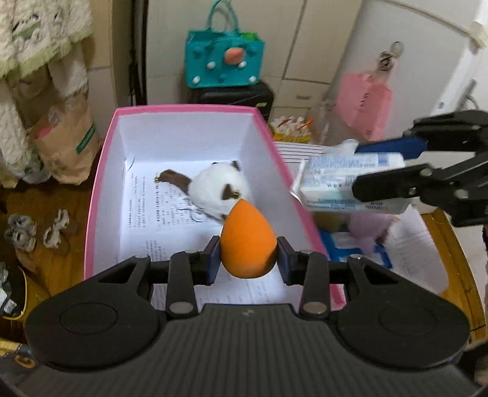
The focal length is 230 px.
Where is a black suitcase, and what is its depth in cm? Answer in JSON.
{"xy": [258, 95], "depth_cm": 90.0}
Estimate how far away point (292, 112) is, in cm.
132.1
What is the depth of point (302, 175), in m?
0.170
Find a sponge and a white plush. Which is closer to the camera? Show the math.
Sponge: at (248, 239), depth ≈ 14.1 cm
White plush: at (206, 189), depth ≈ 27.6 cm
Comparison: 14.1 < 27.6
Closer to the camera: sponge
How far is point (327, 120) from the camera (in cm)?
125.0
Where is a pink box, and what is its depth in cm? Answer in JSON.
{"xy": [134, 216], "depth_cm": 28.5}
